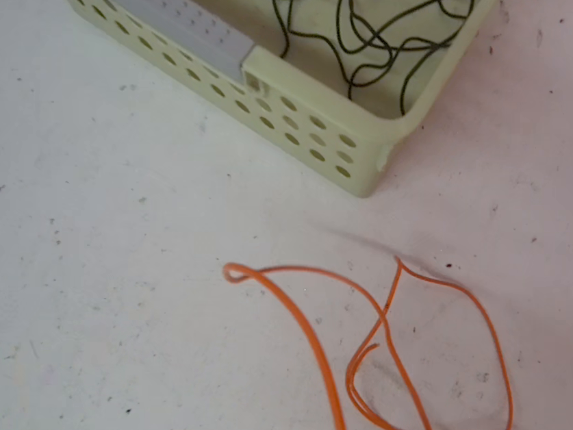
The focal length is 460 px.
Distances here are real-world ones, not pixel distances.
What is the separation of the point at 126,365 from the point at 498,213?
0.200 meters

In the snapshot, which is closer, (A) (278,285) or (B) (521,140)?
(A) (278,285)

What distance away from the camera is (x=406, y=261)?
23.1cm

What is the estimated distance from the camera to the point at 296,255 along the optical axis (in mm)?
234

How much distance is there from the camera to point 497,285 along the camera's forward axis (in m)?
0.226

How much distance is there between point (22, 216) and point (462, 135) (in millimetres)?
232

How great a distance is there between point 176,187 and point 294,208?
61mm

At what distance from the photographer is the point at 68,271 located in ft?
0.770

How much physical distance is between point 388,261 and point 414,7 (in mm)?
149

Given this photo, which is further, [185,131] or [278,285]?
[185,131]

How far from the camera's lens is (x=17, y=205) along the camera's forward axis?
247 millimetres

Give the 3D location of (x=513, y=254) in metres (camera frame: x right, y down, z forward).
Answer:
(0.121, 0.020, 0.231)

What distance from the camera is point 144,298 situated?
23.0cm

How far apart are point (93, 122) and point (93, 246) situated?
0.064 metres

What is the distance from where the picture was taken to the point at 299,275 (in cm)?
23.0

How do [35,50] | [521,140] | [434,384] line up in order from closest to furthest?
[434,384]
[521,140]
[35,50]

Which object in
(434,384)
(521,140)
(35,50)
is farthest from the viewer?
(35,50)

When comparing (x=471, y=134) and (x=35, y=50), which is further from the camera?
(x=35, y=50)

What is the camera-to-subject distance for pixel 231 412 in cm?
21.0

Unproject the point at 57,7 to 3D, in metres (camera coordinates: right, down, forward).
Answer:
(-0.126, -0.108, 0.286)

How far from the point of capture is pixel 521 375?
210 mm

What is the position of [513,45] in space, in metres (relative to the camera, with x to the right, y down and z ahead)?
(0.141, -0.097, 0.274)

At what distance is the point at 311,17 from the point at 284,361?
0.605 feet
